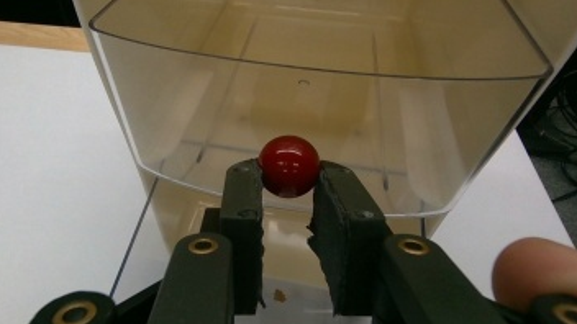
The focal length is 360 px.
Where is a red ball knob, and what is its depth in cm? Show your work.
Position in the image: (289, 164)
Edge pixels: (290, 136), (290, 197)
Span in the image = 197 - 136 = 61 px
Real span ≈ 1.9 cm
Distance from the camera = focal length · real span / span in the image = 360 · 1.9 / 61 = 11.2 cm
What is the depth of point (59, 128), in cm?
31.9
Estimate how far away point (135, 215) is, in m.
0.26
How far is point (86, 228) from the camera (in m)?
0.25
